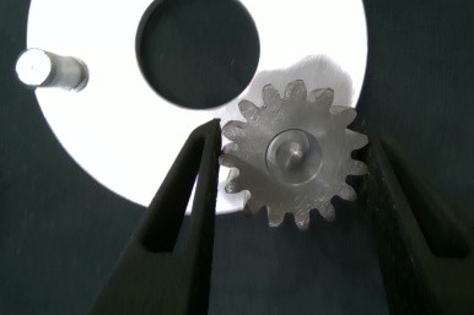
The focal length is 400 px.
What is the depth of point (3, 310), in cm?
17.8
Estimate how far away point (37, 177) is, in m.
0.171
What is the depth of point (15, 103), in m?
0.167
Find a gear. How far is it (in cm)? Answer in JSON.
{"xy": [286, 157], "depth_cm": 11.3}
